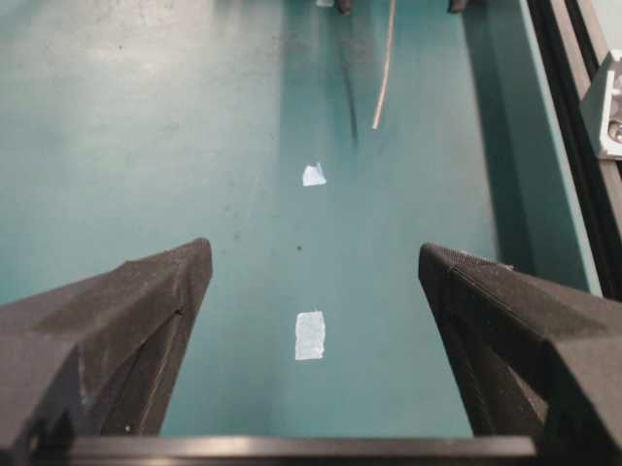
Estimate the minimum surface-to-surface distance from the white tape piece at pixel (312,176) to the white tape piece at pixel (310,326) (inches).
2.3 inches
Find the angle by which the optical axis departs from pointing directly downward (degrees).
35 deg
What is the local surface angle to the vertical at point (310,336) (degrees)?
89 deg
